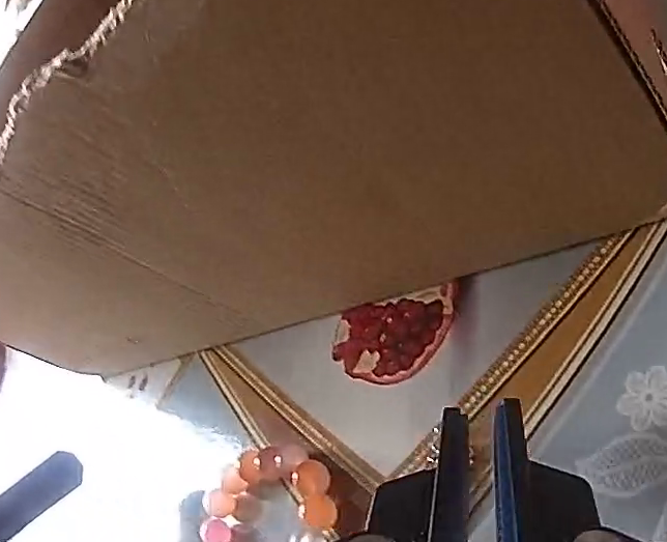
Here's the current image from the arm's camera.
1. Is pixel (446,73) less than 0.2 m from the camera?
yes
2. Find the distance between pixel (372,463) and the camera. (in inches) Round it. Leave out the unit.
6
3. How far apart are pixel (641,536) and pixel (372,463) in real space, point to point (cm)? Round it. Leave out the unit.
8
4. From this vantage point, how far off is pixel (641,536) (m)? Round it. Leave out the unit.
0.10
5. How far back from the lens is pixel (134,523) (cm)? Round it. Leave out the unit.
24
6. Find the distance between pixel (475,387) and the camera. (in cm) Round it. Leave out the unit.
15
